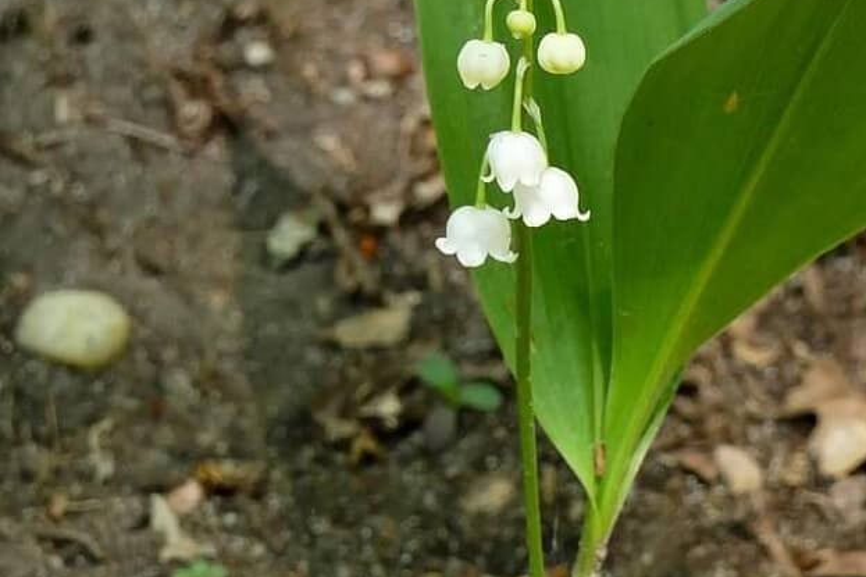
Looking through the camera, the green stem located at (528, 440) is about 36.9 centimeters away.
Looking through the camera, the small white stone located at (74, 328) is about 50.7 centimeters away.
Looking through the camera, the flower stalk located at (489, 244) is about 34.4 centimeters away.
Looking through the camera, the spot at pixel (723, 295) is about 38.2 centimeters away.
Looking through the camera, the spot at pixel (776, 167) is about 37.0 centimeters away.
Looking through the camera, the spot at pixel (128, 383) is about 50.9 centimeters away.
